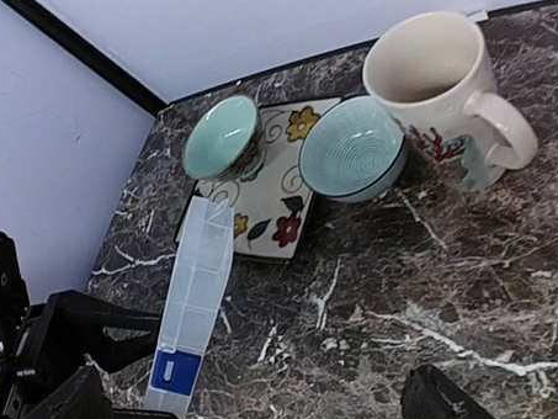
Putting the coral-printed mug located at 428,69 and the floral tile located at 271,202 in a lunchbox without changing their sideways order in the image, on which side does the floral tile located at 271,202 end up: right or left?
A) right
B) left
B
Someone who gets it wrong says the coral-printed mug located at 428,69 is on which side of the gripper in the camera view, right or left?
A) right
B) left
B
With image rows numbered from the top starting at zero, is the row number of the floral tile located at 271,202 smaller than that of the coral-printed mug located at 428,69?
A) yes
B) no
B
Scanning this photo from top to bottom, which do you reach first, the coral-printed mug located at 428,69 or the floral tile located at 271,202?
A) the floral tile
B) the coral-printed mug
B
